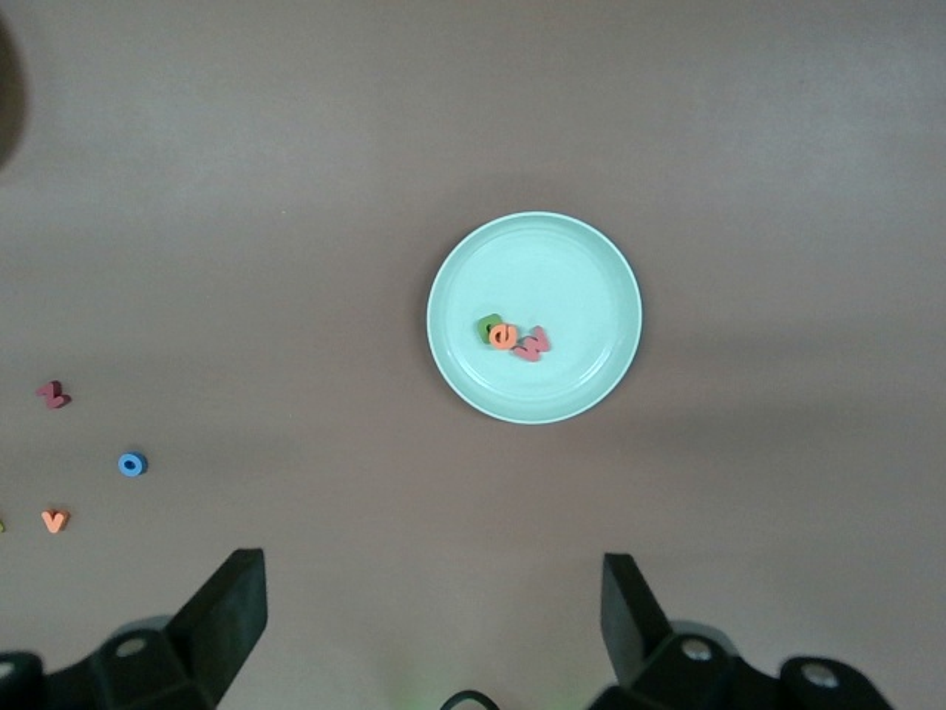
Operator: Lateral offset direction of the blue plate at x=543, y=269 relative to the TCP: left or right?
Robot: right
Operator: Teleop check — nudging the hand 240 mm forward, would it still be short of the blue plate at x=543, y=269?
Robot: yes
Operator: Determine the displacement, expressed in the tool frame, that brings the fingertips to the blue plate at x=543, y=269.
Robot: right 76 mm / up 97 mm / forward 384 mm
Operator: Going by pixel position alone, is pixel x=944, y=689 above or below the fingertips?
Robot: below
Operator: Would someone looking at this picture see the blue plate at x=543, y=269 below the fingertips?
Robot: no
